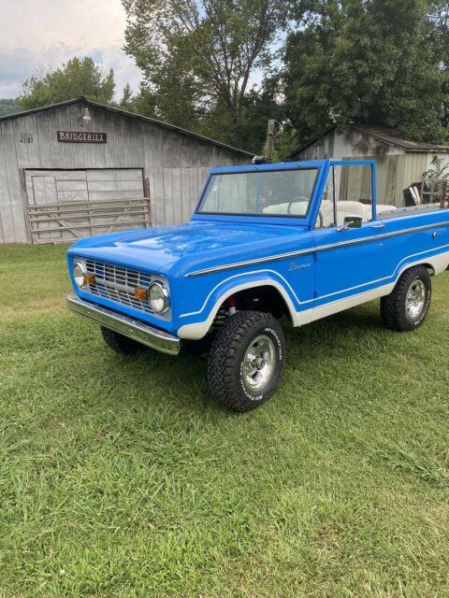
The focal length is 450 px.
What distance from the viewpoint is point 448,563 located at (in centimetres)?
216

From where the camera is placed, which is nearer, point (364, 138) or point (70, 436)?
point (70, 436)

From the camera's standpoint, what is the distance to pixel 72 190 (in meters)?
12.0

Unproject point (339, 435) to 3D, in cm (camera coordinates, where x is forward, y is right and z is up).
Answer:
(314, 80, -95)

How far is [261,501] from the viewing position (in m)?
2.55

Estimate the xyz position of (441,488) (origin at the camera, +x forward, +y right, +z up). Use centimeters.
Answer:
(264, 127, -110)

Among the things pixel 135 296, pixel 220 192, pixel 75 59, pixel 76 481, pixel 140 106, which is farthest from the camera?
pixel 75 59

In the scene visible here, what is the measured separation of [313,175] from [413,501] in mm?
2619

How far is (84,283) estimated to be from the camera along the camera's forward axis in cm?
381

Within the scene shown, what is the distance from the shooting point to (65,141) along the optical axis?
1152 centimetres

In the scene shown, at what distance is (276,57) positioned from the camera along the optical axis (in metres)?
21.5

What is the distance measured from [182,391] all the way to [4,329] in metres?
2.59

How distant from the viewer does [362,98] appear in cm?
1734

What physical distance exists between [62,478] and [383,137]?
50.0 feet

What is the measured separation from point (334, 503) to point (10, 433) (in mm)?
2232

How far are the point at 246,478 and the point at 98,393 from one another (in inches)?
62.0

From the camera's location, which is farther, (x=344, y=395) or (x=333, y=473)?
(x=344, y=395)

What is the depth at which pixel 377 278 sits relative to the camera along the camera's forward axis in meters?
4.44

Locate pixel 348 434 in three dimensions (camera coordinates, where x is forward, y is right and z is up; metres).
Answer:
(3.15, 0.86, -0.94)

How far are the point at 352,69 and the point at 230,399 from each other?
56.6 ft

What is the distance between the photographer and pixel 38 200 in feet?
38.0

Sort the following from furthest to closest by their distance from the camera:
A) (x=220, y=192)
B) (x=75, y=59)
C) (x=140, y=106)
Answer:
1. (x=75, y=59)
2. (x=140, y=106)
3. (x=220, y=192)

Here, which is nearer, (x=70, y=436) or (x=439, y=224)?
(x=70, y=436)
